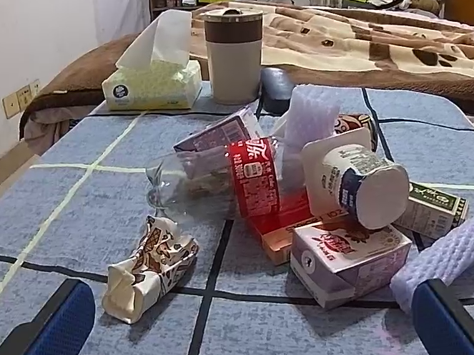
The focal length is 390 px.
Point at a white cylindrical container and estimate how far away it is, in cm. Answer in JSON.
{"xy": [233, 33], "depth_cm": 50.4}
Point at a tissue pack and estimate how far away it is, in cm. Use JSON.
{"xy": [157, 87], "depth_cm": 52.2}
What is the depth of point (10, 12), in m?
1.23
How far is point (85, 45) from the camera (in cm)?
180.4
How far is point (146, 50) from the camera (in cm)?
51.1
